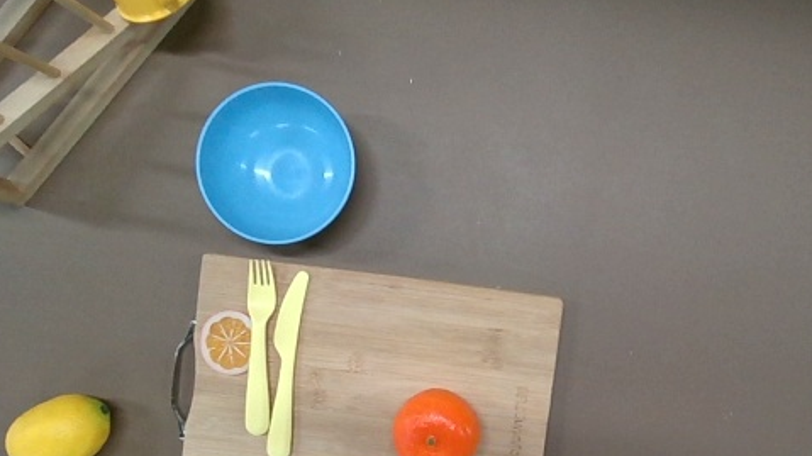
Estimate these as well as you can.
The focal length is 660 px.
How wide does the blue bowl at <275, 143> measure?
5.2 in
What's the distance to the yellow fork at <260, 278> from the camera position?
23.4 in
